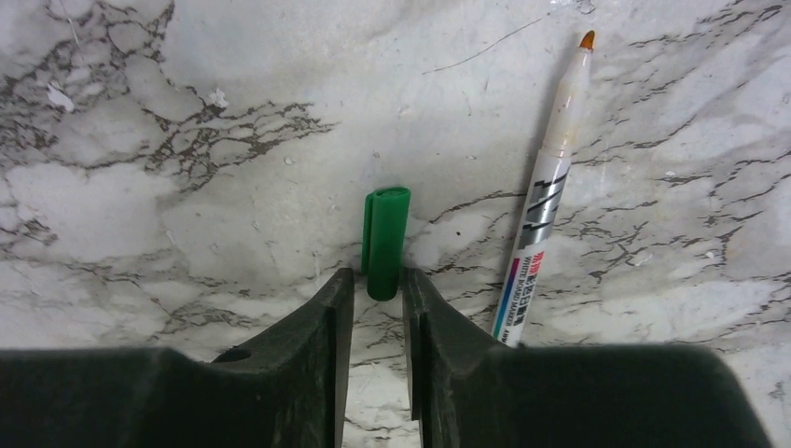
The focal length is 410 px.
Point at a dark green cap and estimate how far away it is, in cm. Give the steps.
Pixel: (385, 233)
Opposite edges: (363, 240), (403, 245)
Apparent span = sqrt((403 - 363)^2 + (245 - 240)^2) = 40 px
True span: about 1.4 cm
Distance = focal length * true span / apparent span = 410 * 1.4 / 40 = 14.3 cm
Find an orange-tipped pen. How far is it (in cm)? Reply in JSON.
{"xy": [546, 187], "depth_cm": 12.2}
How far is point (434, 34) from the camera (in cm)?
11.5
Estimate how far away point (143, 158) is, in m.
0.140
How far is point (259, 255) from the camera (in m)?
0.153
